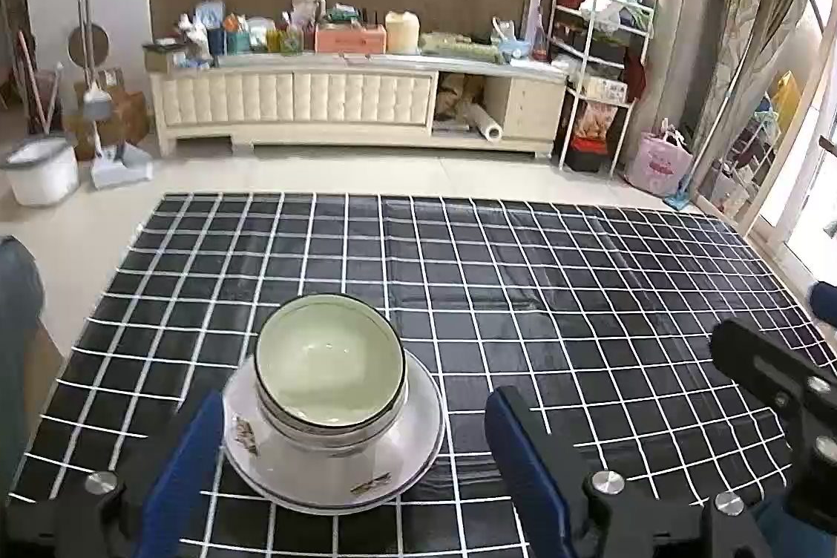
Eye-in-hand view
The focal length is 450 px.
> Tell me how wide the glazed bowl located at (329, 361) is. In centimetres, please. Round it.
~10cm
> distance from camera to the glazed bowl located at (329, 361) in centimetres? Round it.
~33cm
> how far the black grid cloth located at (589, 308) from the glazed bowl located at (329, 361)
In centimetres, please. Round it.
~39cm
